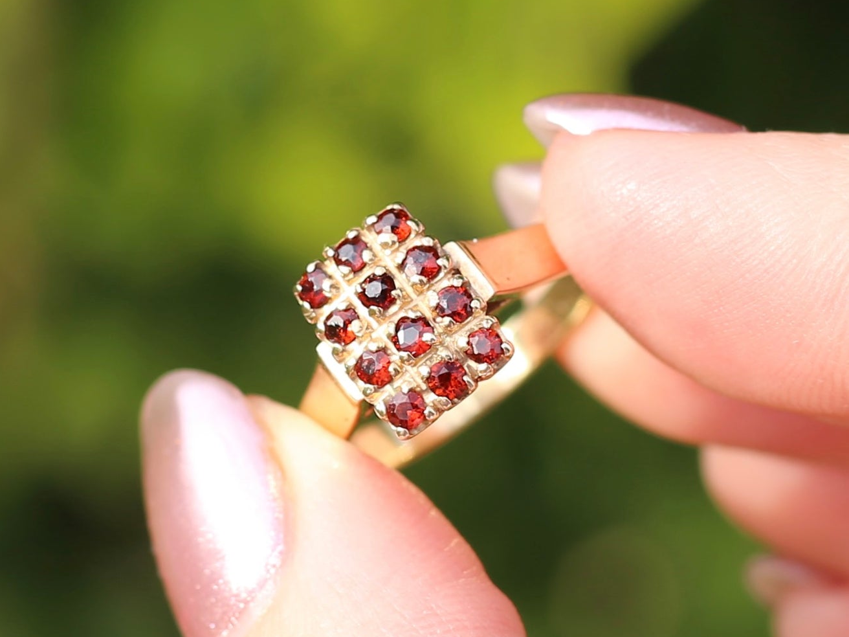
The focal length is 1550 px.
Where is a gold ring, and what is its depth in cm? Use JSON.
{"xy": [428, 329], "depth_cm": 8.8}
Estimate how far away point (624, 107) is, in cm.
8.9
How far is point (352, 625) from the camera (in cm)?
8.0
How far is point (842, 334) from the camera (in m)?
0.08
